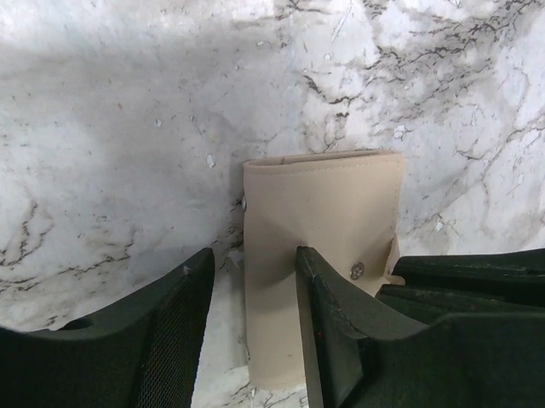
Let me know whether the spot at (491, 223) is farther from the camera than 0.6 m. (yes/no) no
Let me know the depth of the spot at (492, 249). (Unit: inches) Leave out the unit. 10.4
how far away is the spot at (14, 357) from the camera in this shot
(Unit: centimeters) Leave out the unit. 3.8
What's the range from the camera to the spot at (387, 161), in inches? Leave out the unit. 6.6
